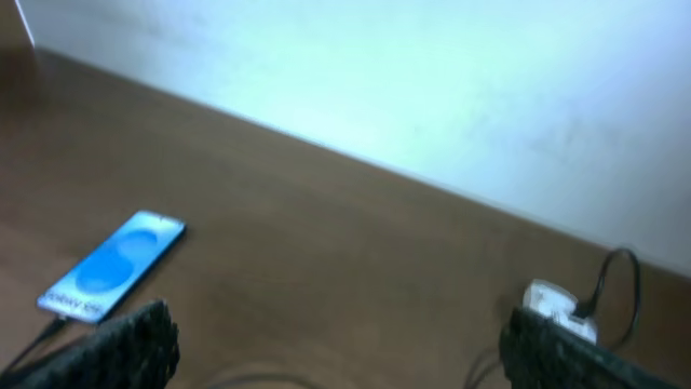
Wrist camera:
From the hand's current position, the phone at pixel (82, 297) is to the left.
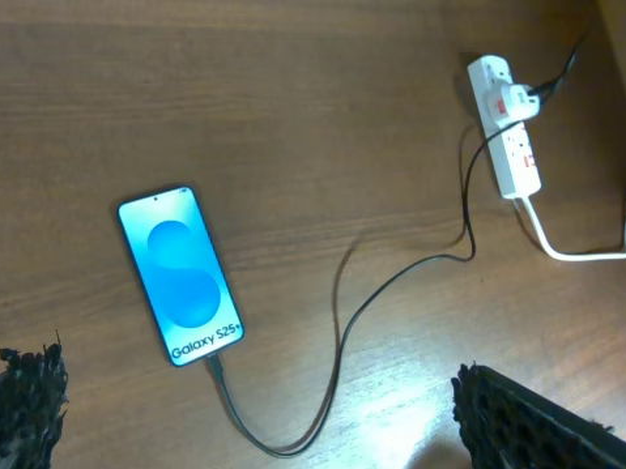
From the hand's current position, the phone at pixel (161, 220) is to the left.
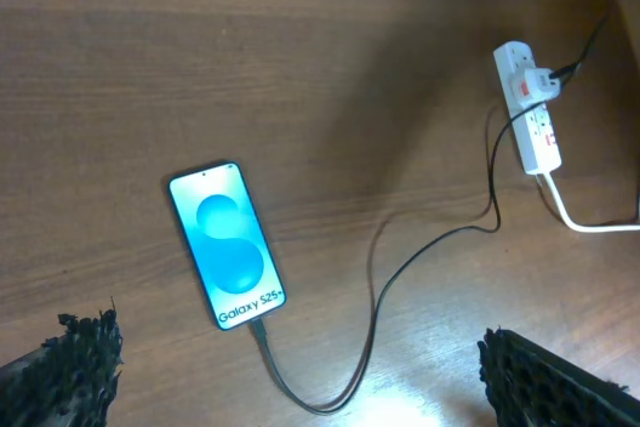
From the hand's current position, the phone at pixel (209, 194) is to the left.
